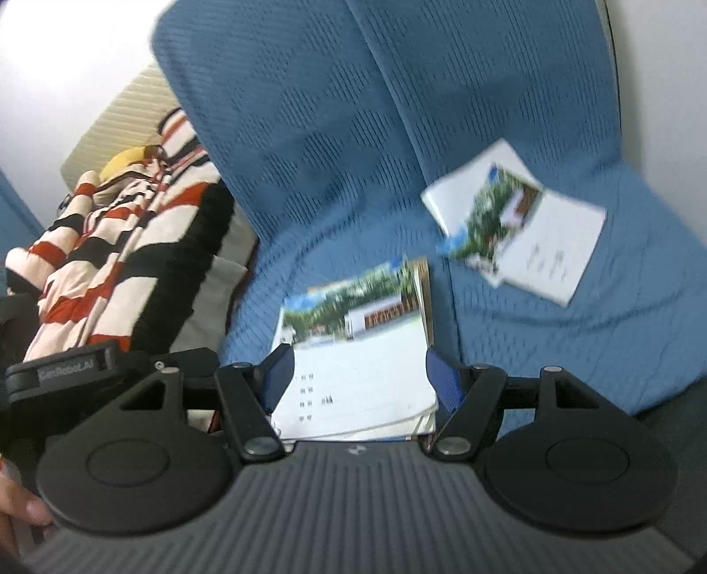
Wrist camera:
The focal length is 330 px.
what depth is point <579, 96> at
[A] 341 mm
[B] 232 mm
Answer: A
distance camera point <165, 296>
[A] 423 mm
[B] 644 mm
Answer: A
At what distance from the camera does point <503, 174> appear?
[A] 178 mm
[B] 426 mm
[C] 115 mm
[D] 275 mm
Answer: B
